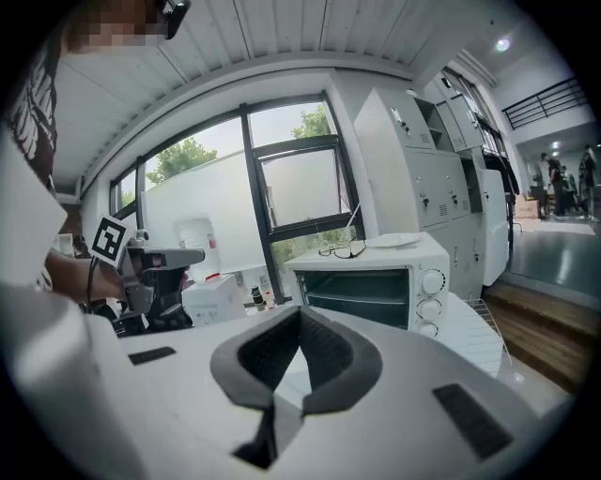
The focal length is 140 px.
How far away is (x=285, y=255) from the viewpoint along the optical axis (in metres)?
1.423

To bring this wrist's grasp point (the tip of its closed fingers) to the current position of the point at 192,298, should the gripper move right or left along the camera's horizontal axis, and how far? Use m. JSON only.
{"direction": "left", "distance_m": 0.692}

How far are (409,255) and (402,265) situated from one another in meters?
0.025

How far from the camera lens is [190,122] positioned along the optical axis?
112.7cm

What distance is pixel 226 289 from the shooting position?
0.865 meters

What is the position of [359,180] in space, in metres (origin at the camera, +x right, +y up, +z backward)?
(0.531, 0.506, -1.169)

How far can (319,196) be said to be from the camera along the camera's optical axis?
5.008 feet

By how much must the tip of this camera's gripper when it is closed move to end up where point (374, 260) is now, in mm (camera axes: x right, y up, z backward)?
(163, 4, -169)

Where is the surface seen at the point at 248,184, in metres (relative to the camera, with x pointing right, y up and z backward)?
(-0.499, 0.513, -1.289)

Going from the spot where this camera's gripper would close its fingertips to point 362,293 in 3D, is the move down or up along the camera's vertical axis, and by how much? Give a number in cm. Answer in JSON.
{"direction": "down", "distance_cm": 11.8}

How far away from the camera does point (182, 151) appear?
126.7cm

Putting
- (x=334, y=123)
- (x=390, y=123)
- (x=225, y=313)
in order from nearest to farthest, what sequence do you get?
(x=390, y=123) < (x=225, y=313) < (x=334, y=123)

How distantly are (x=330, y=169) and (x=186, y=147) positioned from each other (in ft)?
5.681

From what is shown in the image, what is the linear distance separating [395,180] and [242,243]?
1.341 m

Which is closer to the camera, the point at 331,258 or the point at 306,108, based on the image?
the point at 331,258

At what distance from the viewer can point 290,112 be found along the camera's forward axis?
1305 mm

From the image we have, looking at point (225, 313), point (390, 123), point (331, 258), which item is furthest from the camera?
point (225, 313)

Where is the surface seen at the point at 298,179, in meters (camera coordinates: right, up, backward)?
(-0.017, 0.606, -1.434)

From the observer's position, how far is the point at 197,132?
4.053ft

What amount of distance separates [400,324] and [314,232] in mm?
1063

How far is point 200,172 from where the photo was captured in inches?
50.32

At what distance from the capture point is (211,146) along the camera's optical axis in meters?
1.276

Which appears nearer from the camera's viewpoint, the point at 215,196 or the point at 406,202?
the point at 406,202

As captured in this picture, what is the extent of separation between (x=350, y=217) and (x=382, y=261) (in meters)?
1.107

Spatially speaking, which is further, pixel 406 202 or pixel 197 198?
pixel 197 198

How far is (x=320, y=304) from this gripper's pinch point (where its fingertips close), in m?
0.379

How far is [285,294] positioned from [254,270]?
1.341 feet
